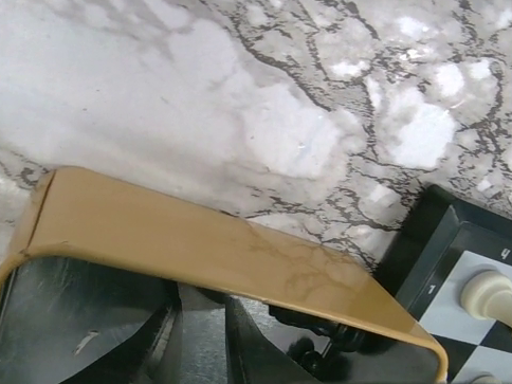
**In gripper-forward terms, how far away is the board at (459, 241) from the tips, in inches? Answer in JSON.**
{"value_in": 0.6}

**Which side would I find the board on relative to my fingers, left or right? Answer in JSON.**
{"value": "right"}

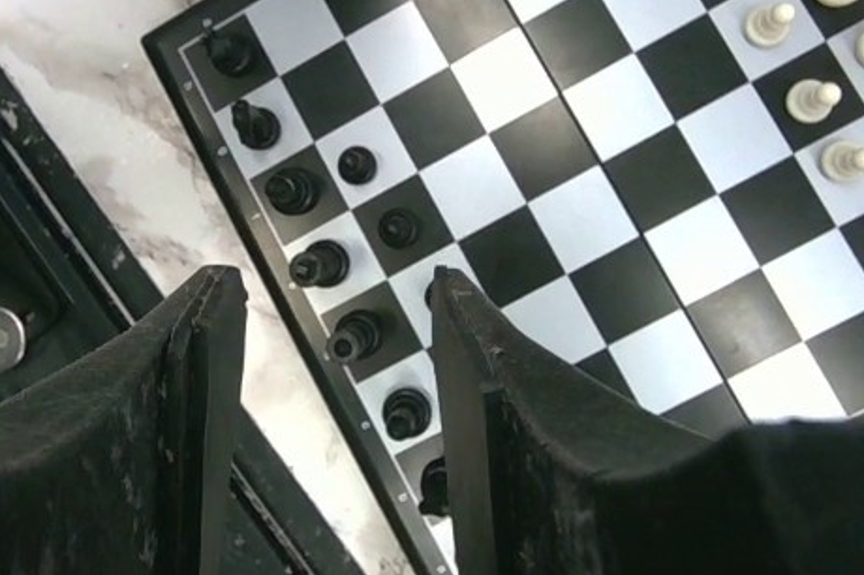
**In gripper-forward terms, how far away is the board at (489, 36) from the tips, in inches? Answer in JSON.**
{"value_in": 6.8}

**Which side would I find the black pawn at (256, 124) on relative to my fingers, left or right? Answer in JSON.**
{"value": "left"}

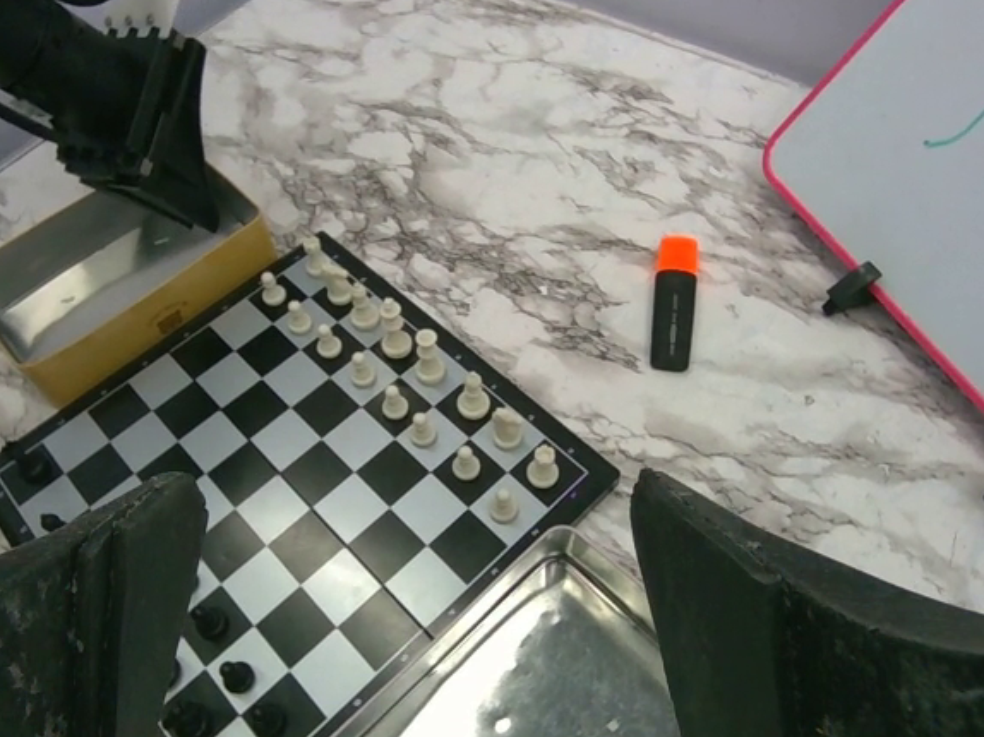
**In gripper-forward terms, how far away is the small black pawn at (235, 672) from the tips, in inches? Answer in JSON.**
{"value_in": 1.9}

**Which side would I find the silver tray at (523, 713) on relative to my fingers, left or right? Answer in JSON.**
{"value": "right"}

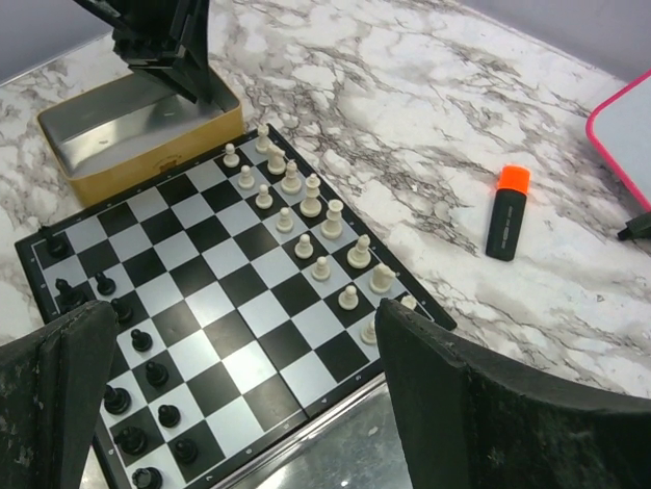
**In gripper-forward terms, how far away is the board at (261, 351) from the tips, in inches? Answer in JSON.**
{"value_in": 3.4}

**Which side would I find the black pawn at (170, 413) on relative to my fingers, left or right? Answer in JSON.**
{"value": "left"}

